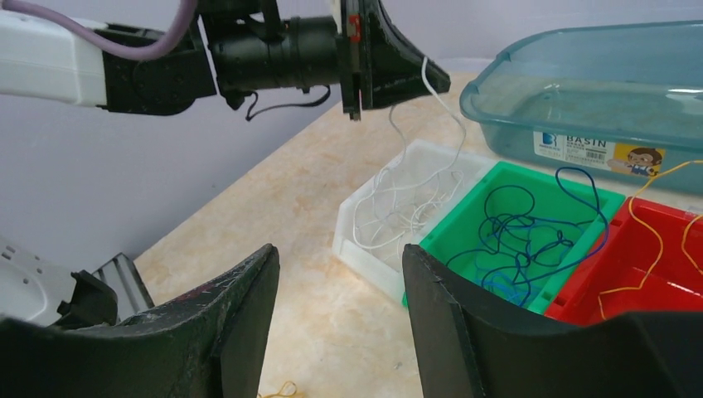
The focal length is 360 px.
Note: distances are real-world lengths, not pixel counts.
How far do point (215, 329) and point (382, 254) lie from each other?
1.252 ft

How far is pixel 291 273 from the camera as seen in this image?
19.10 inches

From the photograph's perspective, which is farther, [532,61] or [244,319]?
[532,61]

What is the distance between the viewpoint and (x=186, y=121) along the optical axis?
68.1cm

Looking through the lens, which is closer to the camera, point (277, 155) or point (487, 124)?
point (487, 124)

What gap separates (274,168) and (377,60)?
0.448m

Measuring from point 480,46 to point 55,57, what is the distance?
2.272 ft

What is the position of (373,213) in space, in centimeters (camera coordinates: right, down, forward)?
(2.7, 1.5, 44.6)

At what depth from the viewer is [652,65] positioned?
49.1cm

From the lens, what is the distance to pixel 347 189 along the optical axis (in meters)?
0.578

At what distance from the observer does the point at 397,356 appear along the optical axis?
1.153 ft

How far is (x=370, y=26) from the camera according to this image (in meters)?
0.274

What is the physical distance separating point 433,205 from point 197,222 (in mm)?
436

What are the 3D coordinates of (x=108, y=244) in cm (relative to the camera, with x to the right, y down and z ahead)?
(-45.0, 7.9, 65.6)

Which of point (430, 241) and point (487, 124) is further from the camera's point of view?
point (487, 124)

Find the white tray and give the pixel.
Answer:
[365,253]

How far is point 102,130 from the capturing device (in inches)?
23.60

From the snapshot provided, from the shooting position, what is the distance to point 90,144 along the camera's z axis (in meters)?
0.595
